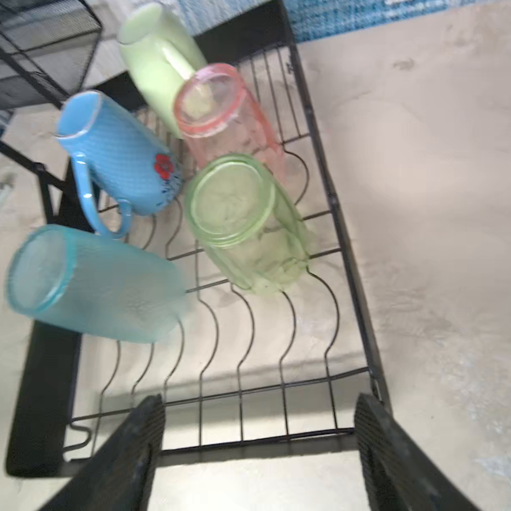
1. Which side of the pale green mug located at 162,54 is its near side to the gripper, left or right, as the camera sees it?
Right.
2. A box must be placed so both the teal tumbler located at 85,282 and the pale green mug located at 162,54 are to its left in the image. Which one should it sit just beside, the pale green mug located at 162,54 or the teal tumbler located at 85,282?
The pale green mug.
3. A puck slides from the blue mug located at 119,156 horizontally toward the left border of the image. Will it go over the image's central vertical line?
No.
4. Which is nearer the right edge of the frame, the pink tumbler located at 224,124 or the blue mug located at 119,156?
The pink tumbler.
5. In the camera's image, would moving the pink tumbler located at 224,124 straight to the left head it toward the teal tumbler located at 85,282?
Yes.
